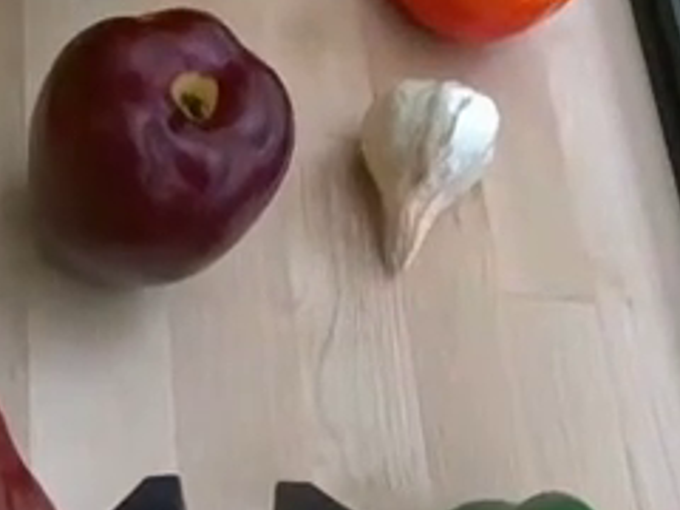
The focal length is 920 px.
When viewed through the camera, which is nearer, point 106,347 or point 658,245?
point 106,347

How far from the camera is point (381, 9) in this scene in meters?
0.407

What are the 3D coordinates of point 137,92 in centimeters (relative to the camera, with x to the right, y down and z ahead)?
(-5.1, -4.1, 23.0)

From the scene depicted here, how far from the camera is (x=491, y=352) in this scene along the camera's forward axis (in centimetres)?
36.3

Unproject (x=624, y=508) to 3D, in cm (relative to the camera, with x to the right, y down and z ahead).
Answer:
(10.6, 9.7, 36.8)

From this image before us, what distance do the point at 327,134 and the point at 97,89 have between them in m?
0.145

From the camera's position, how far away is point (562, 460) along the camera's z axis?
360 millimetres

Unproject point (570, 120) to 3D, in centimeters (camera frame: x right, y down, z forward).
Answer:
(9.8, -5.8, 44.3)

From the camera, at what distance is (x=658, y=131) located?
473 mm

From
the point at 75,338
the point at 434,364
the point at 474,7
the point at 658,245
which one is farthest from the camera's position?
the point at 658,245

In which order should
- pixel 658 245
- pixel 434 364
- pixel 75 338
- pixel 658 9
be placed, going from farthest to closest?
pixel 658 9 > pixel 658 245 > pixel 434 364 > pixel 75 338

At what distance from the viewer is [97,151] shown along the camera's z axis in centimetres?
22.8

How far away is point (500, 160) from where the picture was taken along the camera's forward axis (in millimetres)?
409

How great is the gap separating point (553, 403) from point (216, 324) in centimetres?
14.2

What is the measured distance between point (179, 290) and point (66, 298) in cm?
4.0

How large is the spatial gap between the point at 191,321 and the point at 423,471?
97 millimetres

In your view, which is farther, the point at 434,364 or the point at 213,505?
the point at 434,364

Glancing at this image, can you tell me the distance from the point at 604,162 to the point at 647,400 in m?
0.110

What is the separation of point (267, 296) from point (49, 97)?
0.111 meters

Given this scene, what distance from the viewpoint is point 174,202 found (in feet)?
0.761

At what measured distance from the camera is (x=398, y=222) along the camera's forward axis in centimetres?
34.6

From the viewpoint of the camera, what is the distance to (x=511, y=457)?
347mm

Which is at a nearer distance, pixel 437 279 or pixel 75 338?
pixel 75 338
